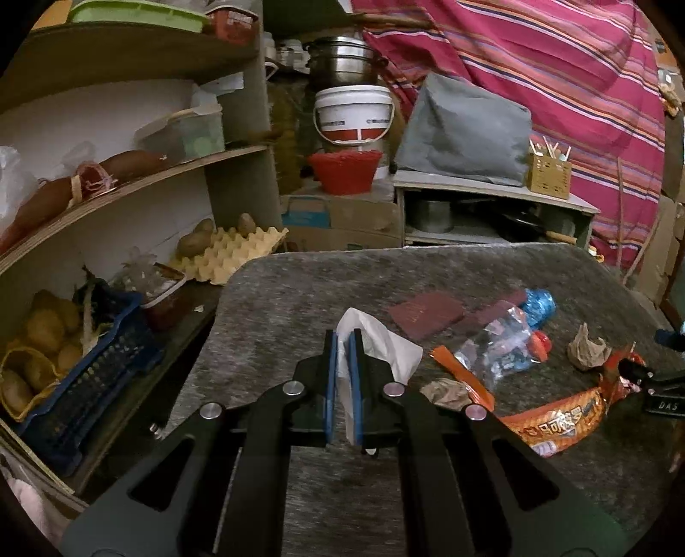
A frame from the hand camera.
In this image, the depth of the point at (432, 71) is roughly 81.6 centimeters.
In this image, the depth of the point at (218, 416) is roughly 6.0 centimeters.
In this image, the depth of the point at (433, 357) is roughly 26.0 centimeters.
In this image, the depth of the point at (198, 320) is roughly 48.5 centimeters.
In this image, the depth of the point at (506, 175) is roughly 73.1 centimeters.
